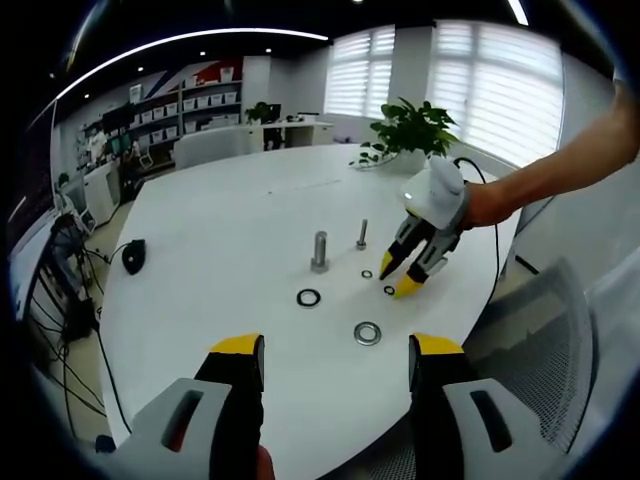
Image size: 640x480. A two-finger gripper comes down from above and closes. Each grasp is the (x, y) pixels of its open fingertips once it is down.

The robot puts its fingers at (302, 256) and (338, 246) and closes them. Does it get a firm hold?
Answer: Yes

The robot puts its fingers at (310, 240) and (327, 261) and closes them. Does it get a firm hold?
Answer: Yes

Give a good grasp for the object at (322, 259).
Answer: [[307, 253], [332, 247]]

